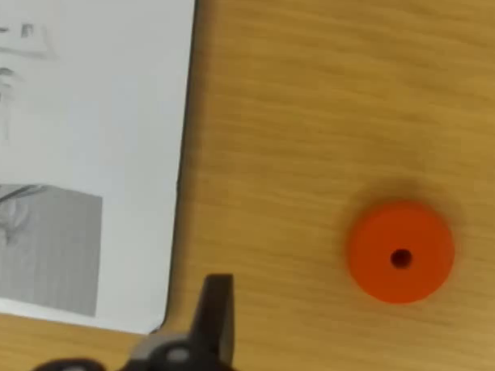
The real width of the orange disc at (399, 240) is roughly 3.7 centimetres.
